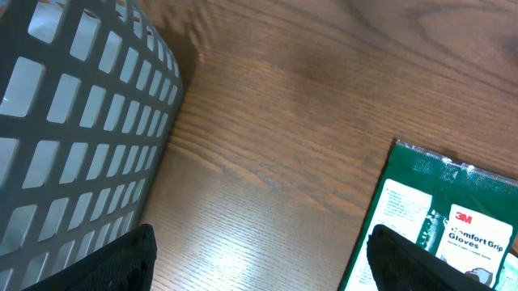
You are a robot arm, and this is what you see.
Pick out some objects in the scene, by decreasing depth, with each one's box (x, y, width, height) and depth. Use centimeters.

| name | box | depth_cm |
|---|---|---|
| green glove package | [340, 141, 178, 150] | 27.4 |
| gray plastic basket | [0, 0, 183, 291] | 15.6 |

